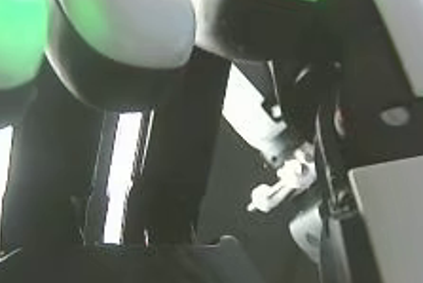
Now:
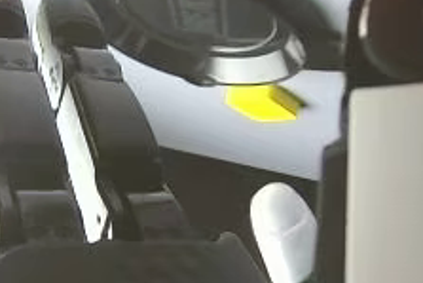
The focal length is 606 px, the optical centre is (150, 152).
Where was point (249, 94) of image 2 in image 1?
out of view
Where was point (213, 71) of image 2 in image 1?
out of view
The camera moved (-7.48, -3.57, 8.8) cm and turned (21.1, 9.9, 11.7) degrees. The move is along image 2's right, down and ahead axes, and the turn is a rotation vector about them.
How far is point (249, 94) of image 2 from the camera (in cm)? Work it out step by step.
Match in image 1: out of view, so can't triangulate
Estimated depth ≈ 49.7 cm
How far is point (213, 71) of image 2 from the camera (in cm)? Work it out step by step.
Match in image 1: out of view, so can't triangulate
Estimated depth ≈ 46.2 cm
